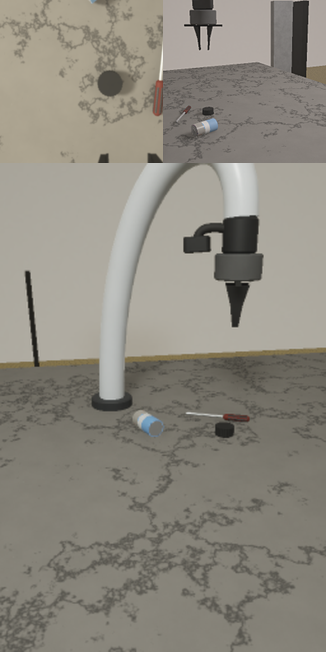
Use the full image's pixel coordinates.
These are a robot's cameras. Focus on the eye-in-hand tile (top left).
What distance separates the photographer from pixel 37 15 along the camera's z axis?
1.006 ft

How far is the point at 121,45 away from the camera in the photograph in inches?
11.95

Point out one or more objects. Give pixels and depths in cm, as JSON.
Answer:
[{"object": "screwdriver", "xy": [160, 82], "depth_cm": 29.6}, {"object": "cap", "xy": [110, 83], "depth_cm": 29.8}]

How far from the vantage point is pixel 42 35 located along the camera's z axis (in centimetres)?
31.2

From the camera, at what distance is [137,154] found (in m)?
0.332
